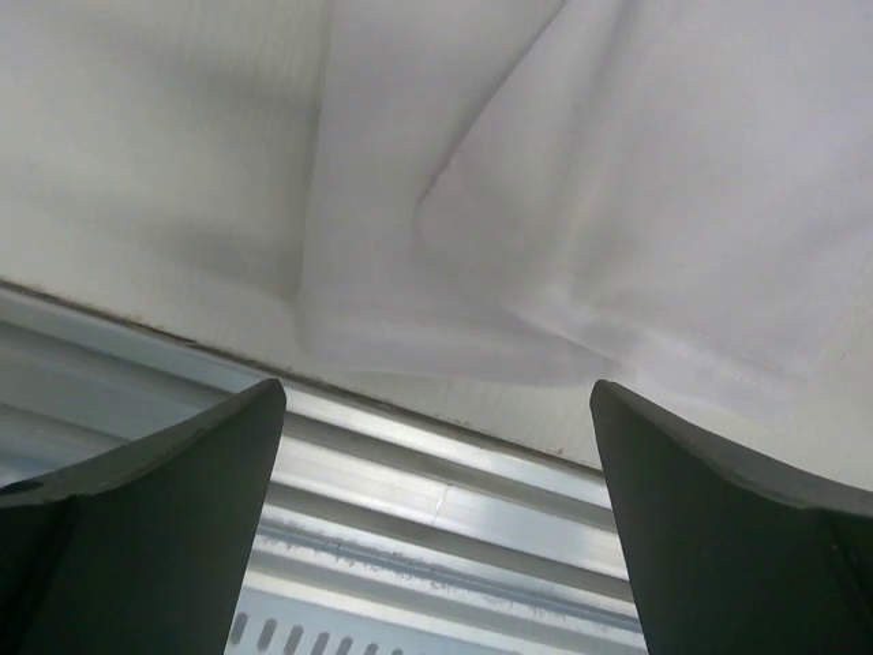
### Estimate the straight-line distance from the gripper tips to the aluminium rail near (438, 491). Answer in millimeters. A rough figure will do. Leave out the unit.
68

